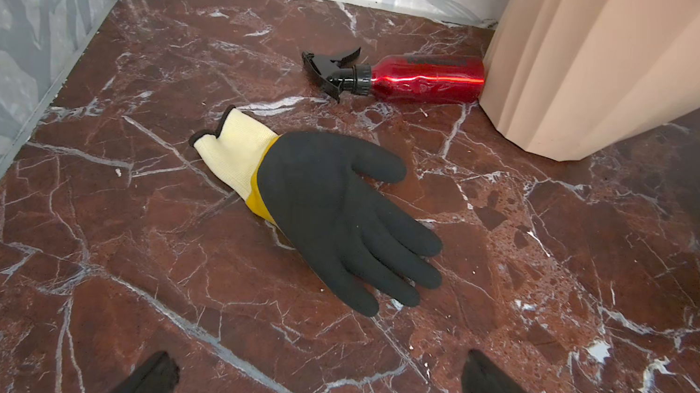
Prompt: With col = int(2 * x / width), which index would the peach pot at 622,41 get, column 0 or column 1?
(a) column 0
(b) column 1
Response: (b)

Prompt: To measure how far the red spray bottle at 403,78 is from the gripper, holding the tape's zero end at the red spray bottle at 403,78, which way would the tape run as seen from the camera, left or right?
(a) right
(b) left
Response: (b)

